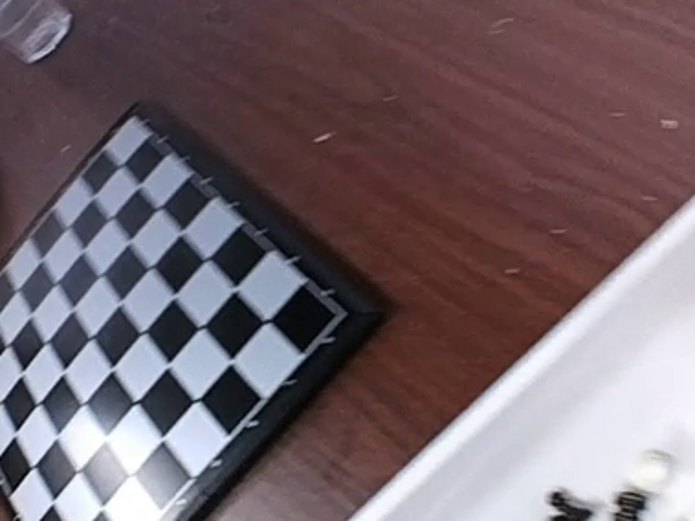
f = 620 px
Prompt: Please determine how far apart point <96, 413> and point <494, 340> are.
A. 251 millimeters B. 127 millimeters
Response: A

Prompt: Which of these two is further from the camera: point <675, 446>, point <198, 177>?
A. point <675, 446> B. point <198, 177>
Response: B

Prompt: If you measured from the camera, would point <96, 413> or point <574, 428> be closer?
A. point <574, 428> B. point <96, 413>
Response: A

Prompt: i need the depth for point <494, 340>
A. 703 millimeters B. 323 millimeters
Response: B

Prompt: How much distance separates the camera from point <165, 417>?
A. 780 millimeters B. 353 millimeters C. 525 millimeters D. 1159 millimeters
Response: B

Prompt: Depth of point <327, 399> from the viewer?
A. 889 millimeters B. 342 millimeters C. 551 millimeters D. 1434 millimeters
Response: B

